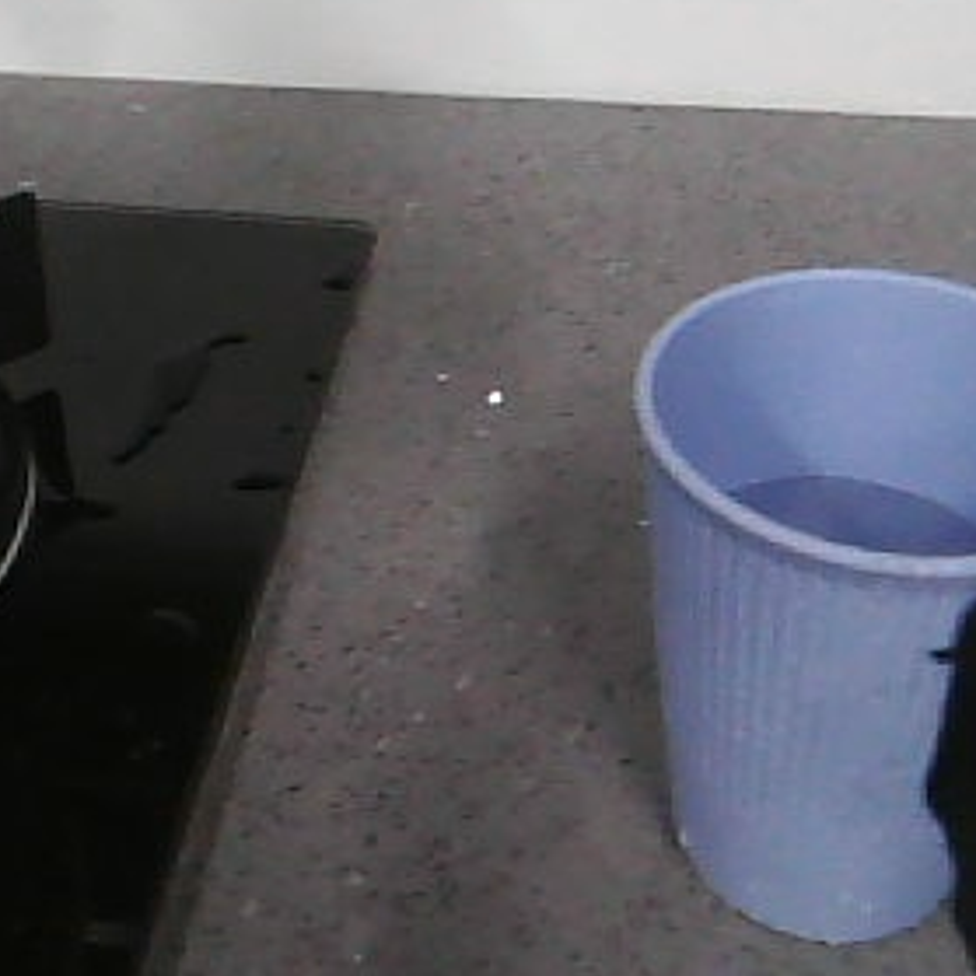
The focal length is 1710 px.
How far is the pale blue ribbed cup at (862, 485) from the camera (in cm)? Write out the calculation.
Physical size ≈ 12.1 cm
Opposite edges: (685, 850), (961, 284)
Size in the image = sqrt((961 - 685)^2 + (850 - 284)^2) = 630 px
Depth = focal length * physical size / size in the image = 1710 * 12.1 / 630 = 32.8 cm
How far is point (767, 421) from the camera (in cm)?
33.7
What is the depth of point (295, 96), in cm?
62.7
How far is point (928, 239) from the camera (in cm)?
52.8
